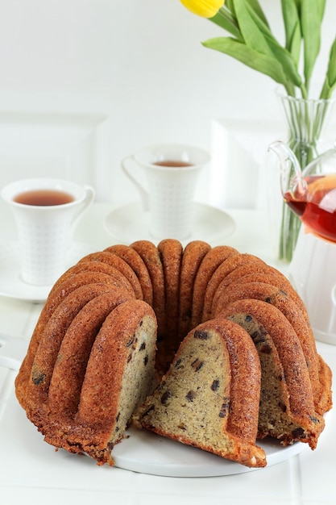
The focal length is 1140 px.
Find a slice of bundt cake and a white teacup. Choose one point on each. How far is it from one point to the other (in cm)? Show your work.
Slice of bundt cake: at (210, 394), depth ≈ 86.2 cm
White teacup: at (167, 185), depth ≈ 116.9 cm
Gap in the image plane ≈ 17.8 cm
Depth gap = 116.9 - 86.2 = 30.7 cm
Straight-line distance = sqrt(gap in the image plane^2 + depth gap^2) = sqrt(17.8^2 + 30.7^2) = 35.5 cm
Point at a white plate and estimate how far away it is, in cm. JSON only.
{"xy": [139, 224], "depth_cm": 122.3}
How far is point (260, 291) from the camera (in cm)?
90.3
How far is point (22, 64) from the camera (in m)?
1.260
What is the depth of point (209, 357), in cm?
87.2
